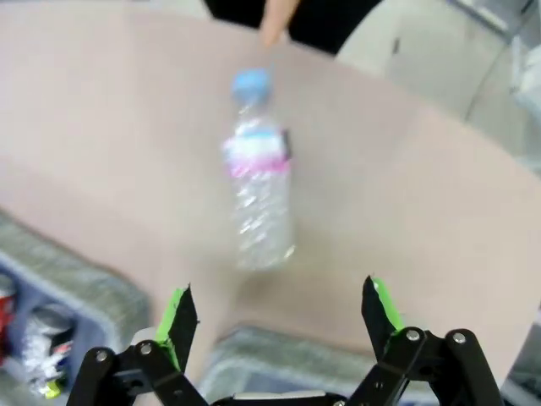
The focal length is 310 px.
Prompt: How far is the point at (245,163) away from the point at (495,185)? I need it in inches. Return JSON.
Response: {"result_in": 11.4}

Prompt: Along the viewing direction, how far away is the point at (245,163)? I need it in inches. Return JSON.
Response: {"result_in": 9.6}

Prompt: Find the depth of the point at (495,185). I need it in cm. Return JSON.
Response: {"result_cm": 29.2}

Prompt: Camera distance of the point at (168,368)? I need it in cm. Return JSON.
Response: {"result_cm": 8.5}

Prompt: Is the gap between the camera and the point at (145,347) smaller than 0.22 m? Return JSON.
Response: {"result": true}

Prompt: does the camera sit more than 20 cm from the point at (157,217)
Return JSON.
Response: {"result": true}

